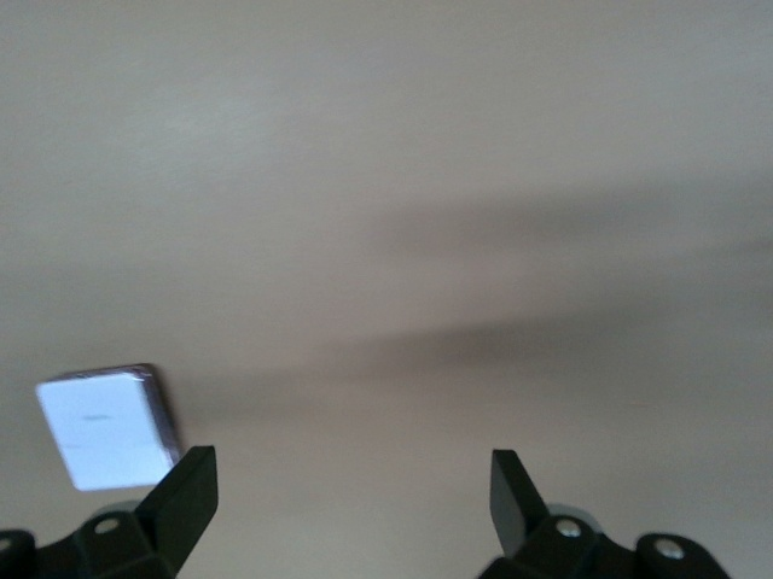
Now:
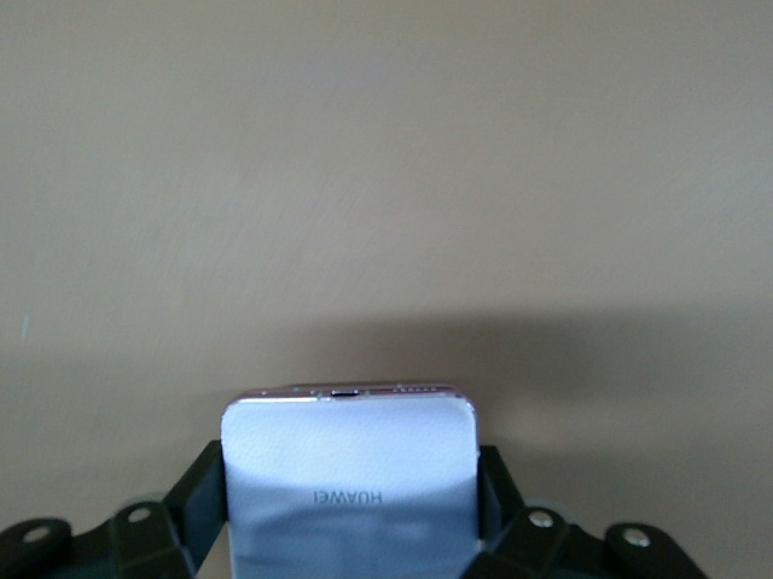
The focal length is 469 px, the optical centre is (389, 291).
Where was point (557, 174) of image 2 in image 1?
[191, 223]
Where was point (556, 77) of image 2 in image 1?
[182, 168]
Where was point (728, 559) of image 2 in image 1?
[308, 412]
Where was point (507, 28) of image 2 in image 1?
[151, 140]
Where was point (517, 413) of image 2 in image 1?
[193, 348]
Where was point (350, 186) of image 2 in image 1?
[84, 236]
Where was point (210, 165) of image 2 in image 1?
[6, 228]
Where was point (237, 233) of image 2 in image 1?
[30, 264]
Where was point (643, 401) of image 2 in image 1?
[255, 340]
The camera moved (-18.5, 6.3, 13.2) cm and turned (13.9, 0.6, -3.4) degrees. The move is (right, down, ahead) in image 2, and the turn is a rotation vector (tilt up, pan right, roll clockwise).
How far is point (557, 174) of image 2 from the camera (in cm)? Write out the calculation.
Same point in image 1: (191, 223)
Lens distortion: small
Without the rotation = (191, 223) rotated by (-13.9, -0.6, 3.4) degrees = (188, 326)
Shift in x = 188 - 557 = -369 px
Pixels from centre = 188 - 389 = -201 px
Depth = (focal length × move right - pixels from centre × move ahead) / shift = (469 × (-18.5) - (-201) × 13.2) / (-369) = (-8676.5 - (-2653.2)) / (-369) = -6023.3 / (-369) = 16.3 cm
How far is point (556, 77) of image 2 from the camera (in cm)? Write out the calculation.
Same point in image 1: (182, 168)
Lens distortion: small
Without the rotation = (182, 168) rotated by (-13.9, -0.6, 3.4) degrees = (188, 272)
Shift in x = 188 - 556 = -368 px
Pixels from centre = 188 - 389 = -201 px
Depth = (focal length × move right - pixels from centre × move ahead) / shift = (469 × (-18.5) - (-201) × 13.2) / (-368) = (-8676.5 - (-2653.2)) / (-368) = -6023.3 / (-368) = 16.4 cm
